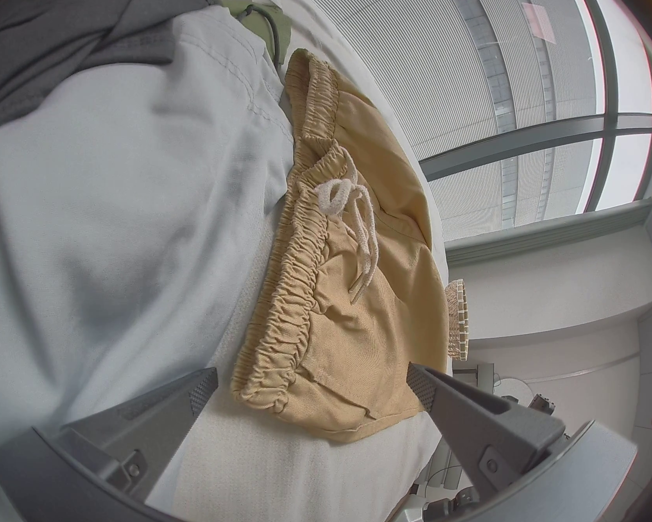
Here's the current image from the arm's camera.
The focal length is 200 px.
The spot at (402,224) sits 9.4 inches from the camera.
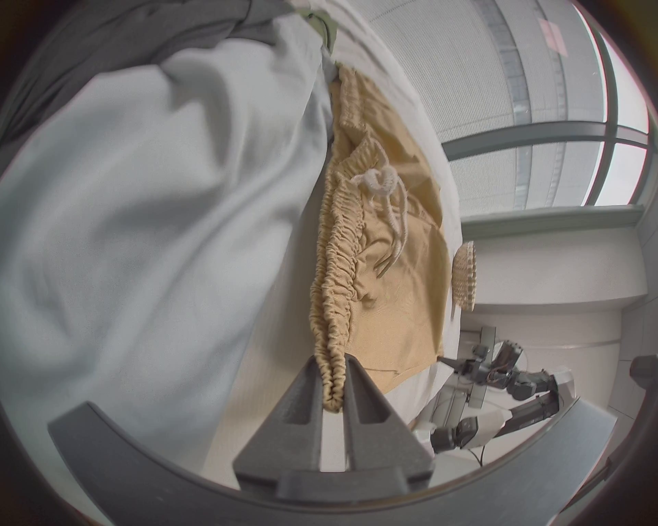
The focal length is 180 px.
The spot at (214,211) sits 2.4 inches from the camera.
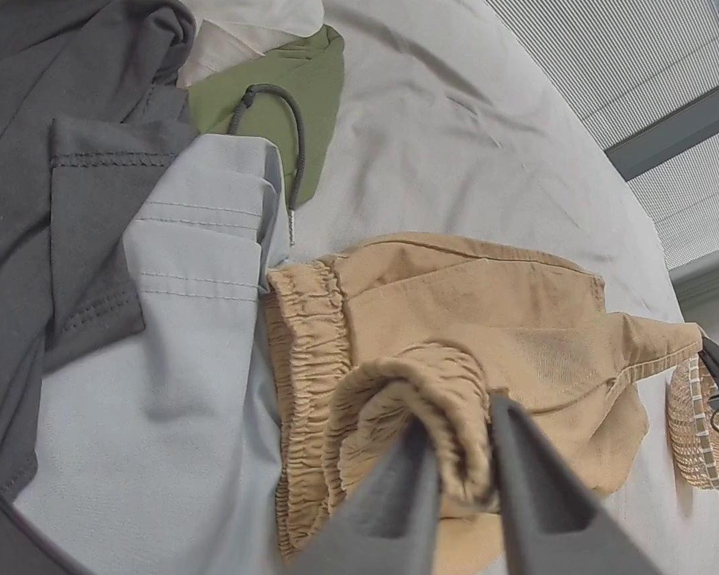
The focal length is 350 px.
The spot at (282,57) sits 7.1 inches from the camera.
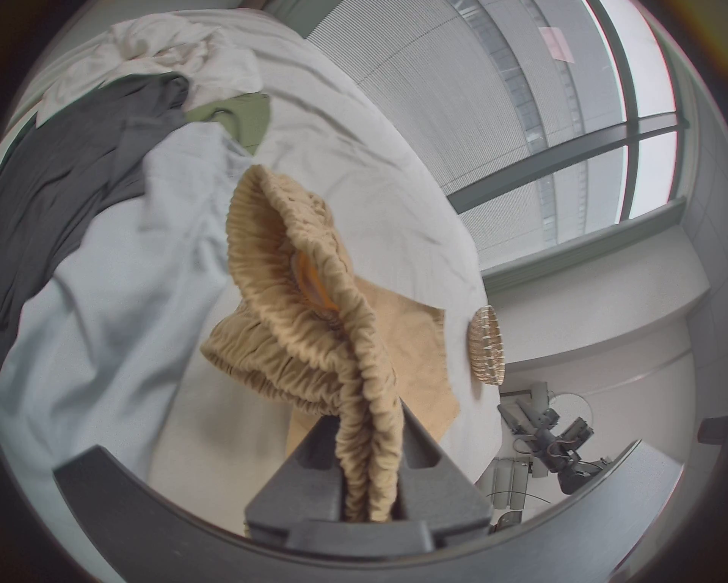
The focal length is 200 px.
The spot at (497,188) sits 40.9 inches from the camera.
